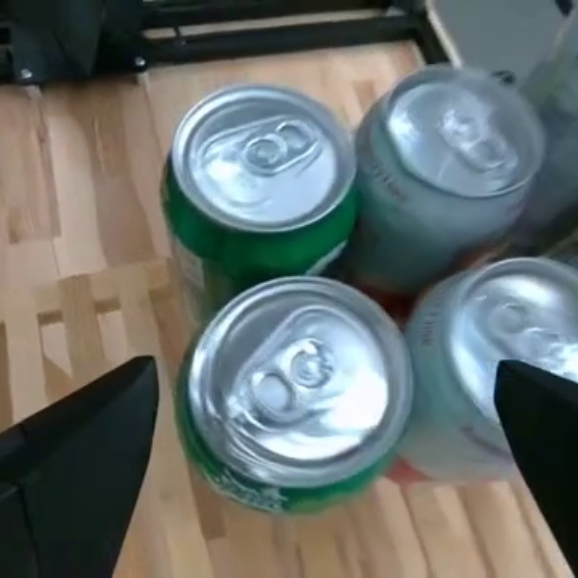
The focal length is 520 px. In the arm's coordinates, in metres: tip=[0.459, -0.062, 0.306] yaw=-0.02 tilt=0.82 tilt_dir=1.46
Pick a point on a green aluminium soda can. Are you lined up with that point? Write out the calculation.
Green aluminium soda can: pixel (293, 394)
Going straight down, the gripper lands at: (328, 397)
Offset right in the picture ≈ -0.009 m
Offset up in the picture ≈ 0.000 m
Picture right, in the arm's axes = (cos(yaw), sin(yaw)) = (cos(-0.02), sin(-0.02)) = (1.000, -0.020)
Picture up, in the arm's axes = (-sin(yaw), cos(yaw)) = (0.020, 1.000)
Move = offset right × picture right + offset up × picture up = -0.009 × (1.000, -0.020) + 0.000 × (0.020, 1.000) = (-0.009, 0.000) m
Target = tip + move = (0.459, -0.062) + (-0.009, 0.000) = (0.450, -0.062) m
Length of the move = √((-0.009)² + 0.000²) = 0.009 m
Lined up (within 0.02 m)? 0.009 < 0.02, so yes
